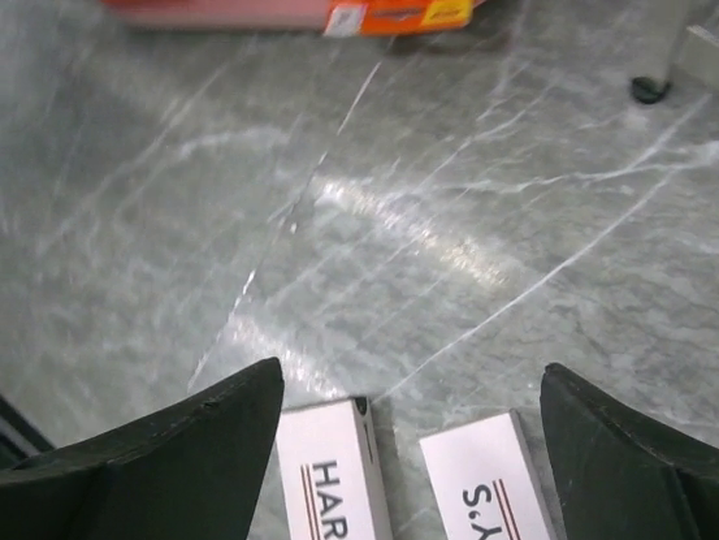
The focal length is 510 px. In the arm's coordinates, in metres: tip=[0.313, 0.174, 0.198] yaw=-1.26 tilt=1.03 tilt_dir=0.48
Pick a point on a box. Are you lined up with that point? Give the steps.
Box: at (328, 454)
Going straight down, the gripper lands at: (497, 375)
Error right in the image ≈ -0.100 m
Error up in the image ≈ -0.050 m
Image right, in the arm's axes = (cos(yaw), sin(yaw)) = (cos(-1.26), sin(-1.26)) = (0.306, -0.952)
Image up, in the arm's axes = (-sin(yaw), cos(yaw)) = (0.952, 0.306)
Move = error right × image right + error up × image up = -0.100 × (0.306, -0.952) + (-0.050) × (0.952, 0.306) = (-0.078, 0.080) m
Target = tip + move = (0.313, 0.174) + (-0.078, 0.080) = (0.235, 0.254) m
Distance to move = √((-0.078)² + 0.080²) = 0.112 m
Lined up (within 0.02 m)? 0.112 ≥ 0.02, so no
